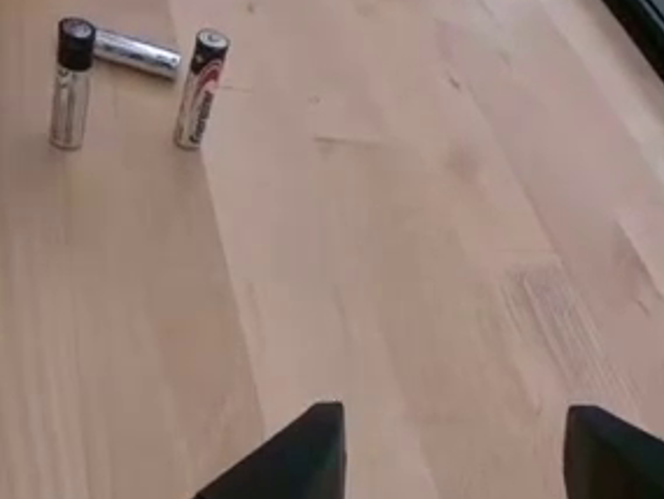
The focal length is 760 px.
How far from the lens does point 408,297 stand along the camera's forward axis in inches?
9.72

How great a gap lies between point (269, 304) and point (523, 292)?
0.097 m

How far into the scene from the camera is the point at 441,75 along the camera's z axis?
1.134 ft

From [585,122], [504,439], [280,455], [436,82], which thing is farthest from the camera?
[585,122]

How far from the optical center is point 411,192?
0.283 m

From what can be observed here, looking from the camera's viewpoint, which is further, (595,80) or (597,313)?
(595,80)

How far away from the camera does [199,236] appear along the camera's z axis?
0.235 meters

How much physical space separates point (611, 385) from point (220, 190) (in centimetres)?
14.8

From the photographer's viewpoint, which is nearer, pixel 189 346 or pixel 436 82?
pixel 189 346

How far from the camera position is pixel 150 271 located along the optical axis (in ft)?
0.724

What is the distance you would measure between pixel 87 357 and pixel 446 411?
10.2cm

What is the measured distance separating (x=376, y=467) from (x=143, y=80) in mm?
160

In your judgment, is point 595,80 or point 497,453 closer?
point 497,453

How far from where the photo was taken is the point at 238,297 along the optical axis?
224 mm

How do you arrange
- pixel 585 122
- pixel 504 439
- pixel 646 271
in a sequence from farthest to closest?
pixel 585 122
pixel 646 271
pixel 504 439

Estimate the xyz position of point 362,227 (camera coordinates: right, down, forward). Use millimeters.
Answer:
(11, -7, 262)

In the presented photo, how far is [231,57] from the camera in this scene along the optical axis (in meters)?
0.302

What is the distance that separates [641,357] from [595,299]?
28 millimetres

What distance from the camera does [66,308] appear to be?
0.204 metres

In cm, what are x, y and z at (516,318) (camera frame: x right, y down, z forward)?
(6.4, 2.4, 25.8)

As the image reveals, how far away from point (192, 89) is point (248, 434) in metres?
0.112

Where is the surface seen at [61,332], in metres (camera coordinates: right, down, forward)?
(-0.069, 0.022, 0.198)

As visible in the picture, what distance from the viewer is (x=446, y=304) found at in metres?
0.251
